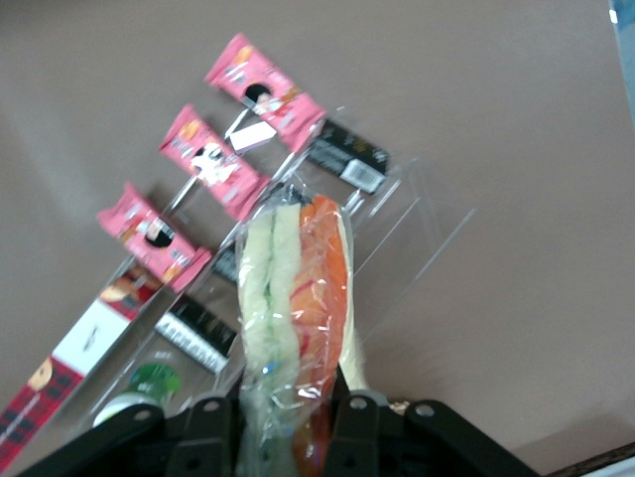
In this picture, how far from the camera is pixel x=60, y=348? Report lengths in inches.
14.8 inches.
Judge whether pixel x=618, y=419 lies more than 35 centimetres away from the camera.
Yes.
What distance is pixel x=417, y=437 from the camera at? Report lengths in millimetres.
98 millimetres.
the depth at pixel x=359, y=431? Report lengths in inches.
3.7 inches.
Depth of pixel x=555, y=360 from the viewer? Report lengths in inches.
21.4 inches.
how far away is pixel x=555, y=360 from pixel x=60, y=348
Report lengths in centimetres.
62.1 centimetres.
